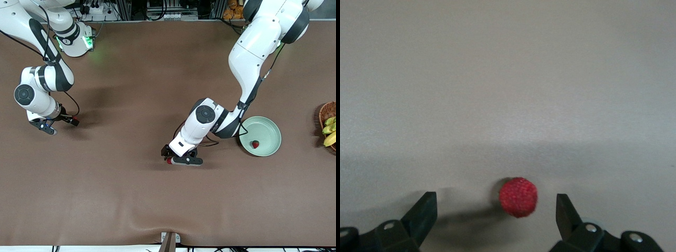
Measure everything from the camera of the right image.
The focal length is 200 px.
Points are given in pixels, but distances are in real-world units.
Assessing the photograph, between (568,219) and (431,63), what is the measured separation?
155mm

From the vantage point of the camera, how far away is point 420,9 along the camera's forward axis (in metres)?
0.173

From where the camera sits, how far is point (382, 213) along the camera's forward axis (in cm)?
14.7

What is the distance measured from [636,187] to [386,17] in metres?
0.286

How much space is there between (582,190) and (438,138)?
5.55 inches

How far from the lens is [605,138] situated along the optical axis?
210 mm

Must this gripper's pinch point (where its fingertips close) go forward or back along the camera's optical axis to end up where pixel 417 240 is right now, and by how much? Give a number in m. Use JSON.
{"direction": "back", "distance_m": 0.045}

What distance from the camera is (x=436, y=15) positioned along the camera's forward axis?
17.6cm

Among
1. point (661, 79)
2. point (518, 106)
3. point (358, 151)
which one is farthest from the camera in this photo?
point (661, 79)

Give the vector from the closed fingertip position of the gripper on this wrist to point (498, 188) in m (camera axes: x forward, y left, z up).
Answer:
(0.009, -0.001, 0.011)

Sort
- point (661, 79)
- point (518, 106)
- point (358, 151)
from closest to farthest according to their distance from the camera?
point (358, 151)
point (518, 106)
point (661, 79)

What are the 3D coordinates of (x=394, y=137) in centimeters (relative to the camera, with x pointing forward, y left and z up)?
(15.5, 8.8, -0.7)

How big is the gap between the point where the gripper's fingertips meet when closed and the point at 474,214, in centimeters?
2.0

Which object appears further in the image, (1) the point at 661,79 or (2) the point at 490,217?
(1) the point at 661,79

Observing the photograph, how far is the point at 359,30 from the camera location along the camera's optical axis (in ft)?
0.517

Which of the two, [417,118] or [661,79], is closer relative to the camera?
[417,118]

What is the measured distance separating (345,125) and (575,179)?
19.6cm

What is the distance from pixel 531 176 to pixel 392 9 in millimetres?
183

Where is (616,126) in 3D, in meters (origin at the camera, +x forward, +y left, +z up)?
(0.216, -0.115, 0.002)

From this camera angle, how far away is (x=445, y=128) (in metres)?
0.167

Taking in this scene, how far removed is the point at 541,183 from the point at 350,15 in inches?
8.14

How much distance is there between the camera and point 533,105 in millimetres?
192

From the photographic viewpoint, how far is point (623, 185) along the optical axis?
21.0 cm

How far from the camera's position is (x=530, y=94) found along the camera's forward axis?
0.630 ft

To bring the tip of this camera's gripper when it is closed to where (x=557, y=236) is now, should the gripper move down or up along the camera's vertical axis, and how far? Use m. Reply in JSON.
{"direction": "down", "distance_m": 0.035}

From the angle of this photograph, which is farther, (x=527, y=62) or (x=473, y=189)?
(x=527, y=62)

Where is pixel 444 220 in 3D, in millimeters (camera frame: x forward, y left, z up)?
(158, 51, -72)
